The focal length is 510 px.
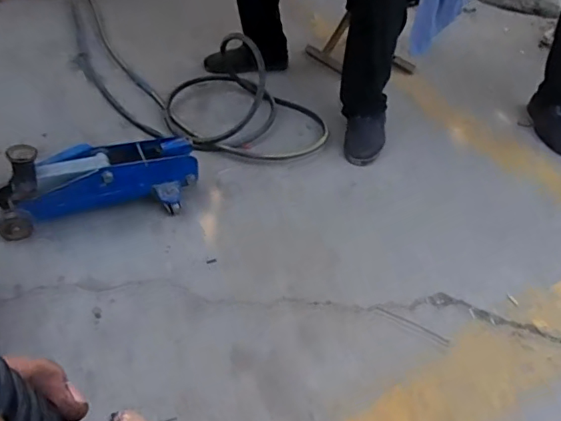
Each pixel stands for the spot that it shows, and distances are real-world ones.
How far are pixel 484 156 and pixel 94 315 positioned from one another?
106.2 cm

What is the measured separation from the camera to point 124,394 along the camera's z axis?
79.2 cm

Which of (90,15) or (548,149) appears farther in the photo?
(90,15)

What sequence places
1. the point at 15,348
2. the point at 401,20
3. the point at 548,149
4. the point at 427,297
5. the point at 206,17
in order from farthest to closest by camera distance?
the point at 206,17
the point at 548,149
the point at 401,20
the point at 427,297
the point at 15,348

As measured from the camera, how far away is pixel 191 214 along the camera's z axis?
3.682ft

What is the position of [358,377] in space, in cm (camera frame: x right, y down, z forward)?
(13.3, 28.6, 87.8)

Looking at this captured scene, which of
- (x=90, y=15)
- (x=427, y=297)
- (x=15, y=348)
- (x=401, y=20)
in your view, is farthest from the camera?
(x=90, y=15)

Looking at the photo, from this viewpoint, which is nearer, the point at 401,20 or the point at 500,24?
the point at 401,20

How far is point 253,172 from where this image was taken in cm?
126.3

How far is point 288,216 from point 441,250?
34.1 centimetres

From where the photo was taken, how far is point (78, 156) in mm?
1060

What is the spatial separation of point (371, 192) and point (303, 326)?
424 mm

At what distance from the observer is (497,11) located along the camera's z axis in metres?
2.231

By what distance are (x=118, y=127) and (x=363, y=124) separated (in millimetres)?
642

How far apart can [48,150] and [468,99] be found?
130.6 centimetres

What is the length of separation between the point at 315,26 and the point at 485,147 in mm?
836

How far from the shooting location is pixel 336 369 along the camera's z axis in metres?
0.885

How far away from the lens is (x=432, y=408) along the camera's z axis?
839 millimetres

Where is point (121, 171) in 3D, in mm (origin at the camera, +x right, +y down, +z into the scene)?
(-326, -80, 1052)

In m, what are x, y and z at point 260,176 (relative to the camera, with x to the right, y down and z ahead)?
(-0.050, -0.083, 1.254)

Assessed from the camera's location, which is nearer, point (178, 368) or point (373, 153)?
point (178, 368)

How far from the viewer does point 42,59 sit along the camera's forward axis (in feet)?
5.058

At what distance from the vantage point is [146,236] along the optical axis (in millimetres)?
1072
